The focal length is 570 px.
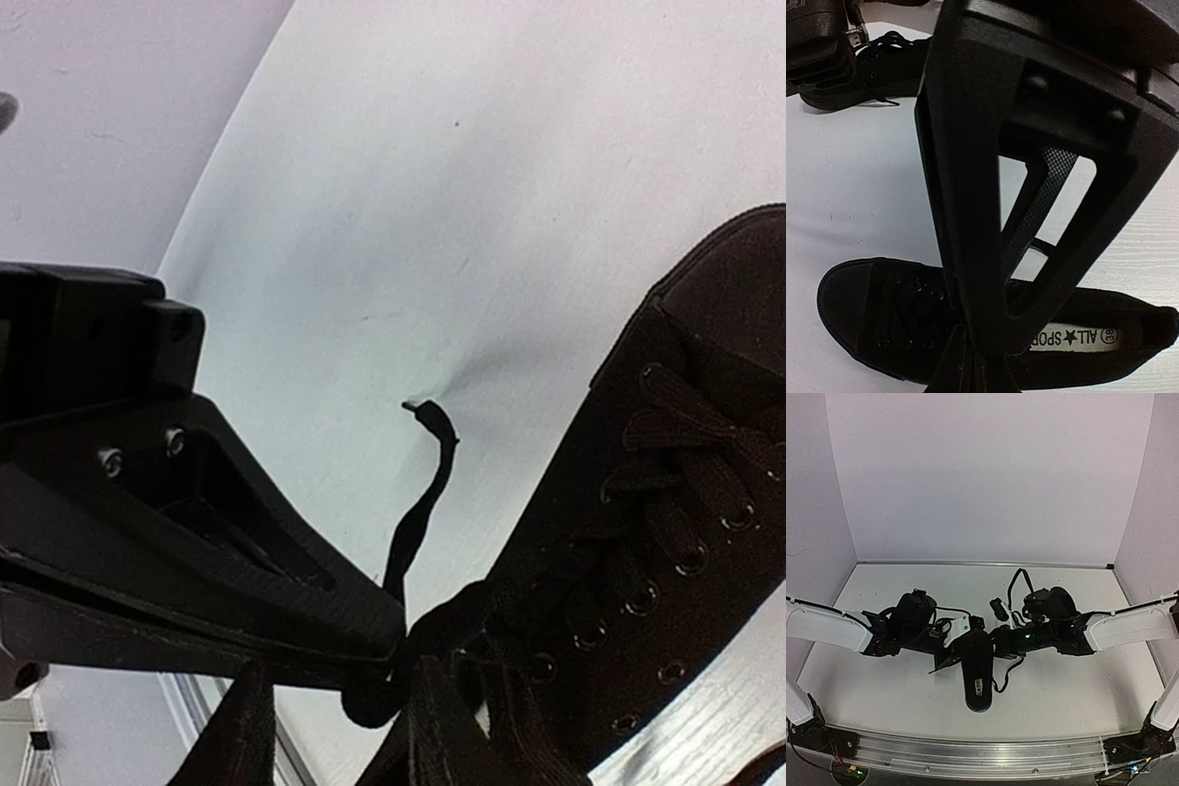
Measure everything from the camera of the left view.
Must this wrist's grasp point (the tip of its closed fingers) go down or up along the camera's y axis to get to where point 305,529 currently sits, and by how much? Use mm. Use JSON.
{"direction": "up", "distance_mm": 22}

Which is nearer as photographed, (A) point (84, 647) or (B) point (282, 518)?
(A) point (84, 647)

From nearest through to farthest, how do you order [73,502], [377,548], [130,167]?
[73,502] → [377,548] → [130,167]

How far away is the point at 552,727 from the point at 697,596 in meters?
0.053

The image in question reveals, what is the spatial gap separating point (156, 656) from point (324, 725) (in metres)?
0.213

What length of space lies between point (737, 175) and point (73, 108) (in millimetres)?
551

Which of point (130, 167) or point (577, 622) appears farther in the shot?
point (130, 167)

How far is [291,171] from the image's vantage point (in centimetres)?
39.8

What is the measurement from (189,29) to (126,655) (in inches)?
22.65

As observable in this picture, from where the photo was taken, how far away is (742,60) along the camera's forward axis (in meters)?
0.172

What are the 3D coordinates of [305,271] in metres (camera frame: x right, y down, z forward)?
(-0.056, -0.079, 0.356)

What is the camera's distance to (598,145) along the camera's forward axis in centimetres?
21.8

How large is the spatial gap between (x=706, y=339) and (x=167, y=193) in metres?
0.555

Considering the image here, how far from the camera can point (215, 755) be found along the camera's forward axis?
0.063 meters

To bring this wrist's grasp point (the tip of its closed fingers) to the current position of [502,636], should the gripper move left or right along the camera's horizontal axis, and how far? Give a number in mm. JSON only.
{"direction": "right", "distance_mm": 36}

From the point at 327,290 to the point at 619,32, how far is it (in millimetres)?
219

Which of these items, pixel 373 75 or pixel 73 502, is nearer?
pixel 73 502

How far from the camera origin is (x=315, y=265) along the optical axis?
34.7 centimetres

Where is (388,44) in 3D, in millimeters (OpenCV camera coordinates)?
(2, -245, 347)

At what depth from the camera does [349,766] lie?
0.243 m

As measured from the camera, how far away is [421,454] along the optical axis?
25.6cm

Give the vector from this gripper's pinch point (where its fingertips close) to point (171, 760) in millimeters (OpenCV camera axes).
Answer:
(-22, -3, -35)

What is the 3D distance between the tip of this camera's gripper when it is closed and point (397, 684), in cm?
0.9

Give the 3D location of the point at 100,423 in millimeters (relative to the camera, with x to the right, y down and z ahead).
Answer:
(-59, 6, 103)

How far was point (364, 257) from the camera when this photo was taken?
1.033 ft

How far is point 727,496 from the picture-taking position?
0.121m

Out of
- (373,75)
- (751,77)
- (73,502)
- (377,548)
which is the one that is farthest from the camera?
(373,75)
